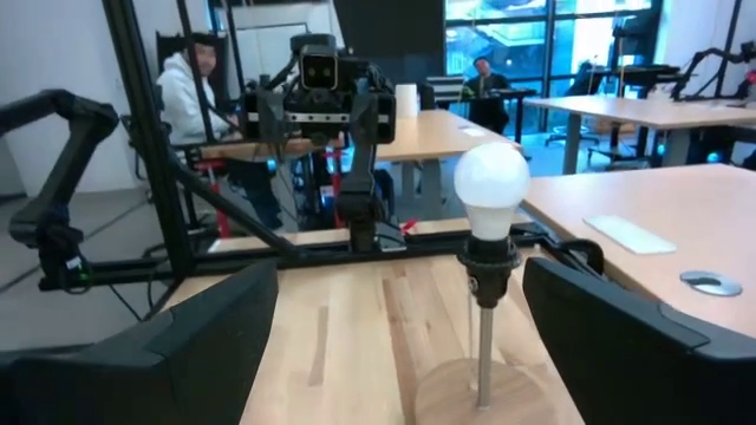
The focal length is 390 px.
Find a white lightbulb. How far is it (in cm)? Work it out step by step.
Position in the image: (491, 172)
Endpoints: (479, 145), (509, 224)
Apparent size = sqrt((509 - 479)**2 + (224 - 145)**2) = 85 px
Physical size ~ 6.7 cm
Depth = focal length * physical size / apparent size = 390 * 6.7 / 85 = 30.7 cm
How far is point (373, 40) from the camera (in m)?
3.964
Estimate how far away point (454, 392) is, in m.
0.411
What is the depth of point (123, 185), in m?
4.368
